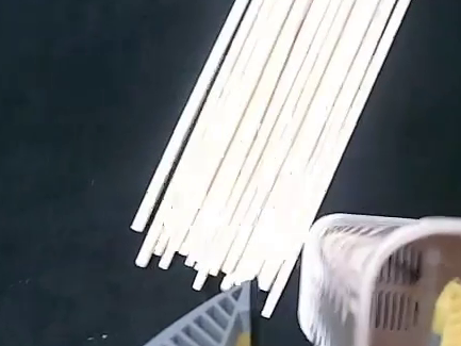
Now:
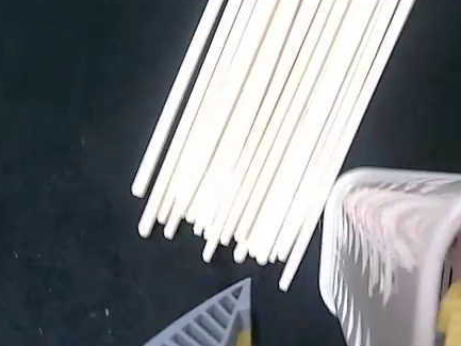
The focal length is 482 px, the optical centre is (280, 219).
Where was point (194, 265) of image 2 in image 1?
[186, 294]
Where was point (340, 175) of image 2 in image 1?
[316, 219]
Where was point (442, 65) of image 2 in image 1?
[406, 123]
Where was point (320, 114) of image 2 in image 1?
[301, 162]
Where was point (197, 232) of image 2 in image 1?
[189, 264]
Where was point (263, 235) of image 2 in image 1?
[249, 267]
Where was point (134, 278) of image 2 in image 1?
[131, 304]
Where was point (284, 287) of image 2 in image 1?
[267, 315]
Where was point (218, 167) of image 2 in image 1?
[211, 206]
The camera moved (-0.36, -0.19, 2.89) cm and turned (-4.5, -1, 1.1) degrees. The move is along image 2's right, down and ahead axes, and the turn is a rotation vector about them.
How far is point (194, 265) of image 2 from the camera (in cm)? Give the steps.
In image 1: (186, 294)
Lens distortion: small
With the camera's turn undone = (186, 294) rotated by (4.5, 1, -1.1) degrees = (197, 257)
Shift in y = 257 - 265 = -8 px, too small to triangulate
Estimated depth ~ 22.9 cm
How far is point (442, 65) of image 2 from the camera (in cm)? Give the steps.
In image 1: (406, 123)
Lens distortion: small
With the camera's turn undone = (406, 123) rotated by (4.5, 1, -1.1) degrees = (415, 80)
Shift in x = 415 - 442 = -27 px
Pixels from centre = 415 - 280 = 135 px
Depth = (focal length * move right - pixels from centre * move ahead) / shift = (482 * (-0.36) - 135 * 2.89) / (-27) = (-173.52 - 390.15) / (-27) = -563.67 / (-27) = 20.9 cm
